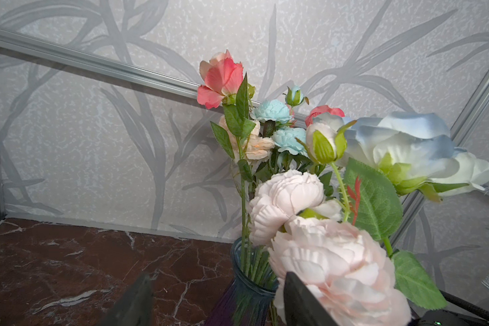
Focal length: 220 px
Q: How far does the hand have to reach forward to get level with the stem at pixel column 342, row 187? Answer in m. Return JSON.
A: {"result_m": 0.082}
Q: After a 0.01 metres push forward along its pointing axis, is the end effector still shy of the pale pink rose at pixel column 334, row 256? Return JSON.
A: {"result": true}
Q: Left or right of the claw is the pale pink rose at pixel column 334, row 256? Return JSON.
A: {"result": "right"}
